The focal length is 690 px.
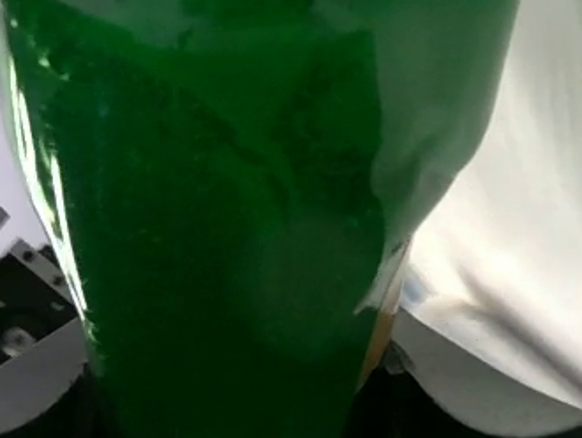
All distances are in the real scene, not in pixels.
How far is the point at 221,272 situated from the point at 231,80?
21 millimetres

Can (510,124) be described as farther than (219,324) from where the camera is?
Yes

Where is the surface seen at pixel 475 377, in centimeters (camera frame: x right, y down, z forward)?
(2.2, 1.9, 8.4)

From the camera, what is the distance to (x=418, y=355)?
9.1 cm

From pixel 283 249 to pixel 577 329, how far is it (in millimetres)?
218

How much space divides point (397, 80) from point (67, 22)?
0.03m

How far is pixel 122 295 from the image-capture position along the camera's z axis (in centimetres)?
7.4

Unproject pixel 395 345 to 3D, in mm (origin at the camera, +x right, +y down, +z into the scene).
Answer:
(14, 17, 95)

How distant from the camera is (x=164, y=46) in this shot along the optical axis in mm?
60

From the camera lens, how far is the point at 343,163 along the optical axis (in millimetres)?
70

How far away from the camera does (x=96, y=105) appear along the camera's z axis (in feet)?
0.21

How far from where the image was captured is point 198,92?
0.205 ft

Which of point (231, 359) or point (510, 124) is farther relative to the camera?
point (510, 124)

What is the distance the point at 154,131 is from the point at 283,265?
0.065 ft

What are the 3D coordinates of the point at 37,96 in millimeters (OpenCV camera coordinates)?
(-24, -12, 64)

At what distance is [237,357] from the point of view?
0.08 metres

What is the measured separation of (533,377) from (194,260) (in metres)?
0.27

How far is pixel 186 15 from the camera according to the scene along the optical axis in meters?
0.06

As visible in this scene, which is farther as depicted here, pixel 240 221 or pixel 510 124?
pixel 510 124

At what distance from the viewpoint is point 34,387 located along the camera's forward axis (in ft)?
0.26
